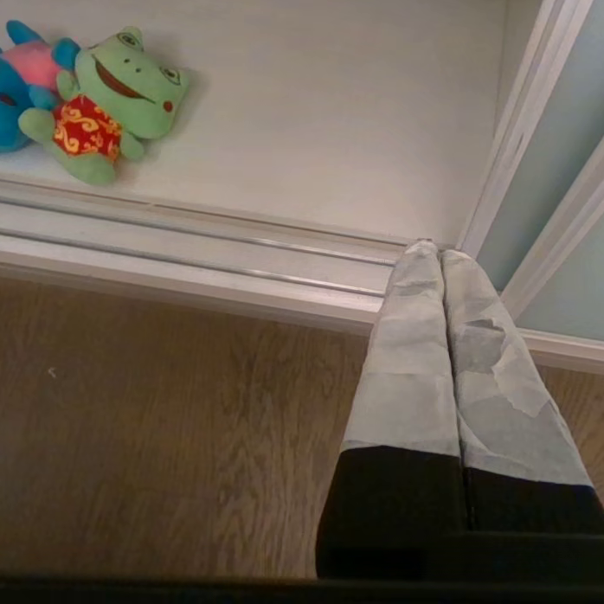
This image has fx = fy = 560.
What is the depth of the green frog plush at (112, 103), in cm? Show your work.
True size ≈ 17.0 cm
Endpoints: (59, 159), (154, 60)
Apparent size = √((154 − 59)² + (159 − 60)²) = 137 px
Depth = focal length × true size / apparent size = 560 × 17.0 / 137 = 69.5 cm
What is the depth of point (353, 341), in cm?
76.4
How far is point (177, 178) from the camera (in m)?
0.73
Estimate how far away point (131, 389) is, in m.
0.72
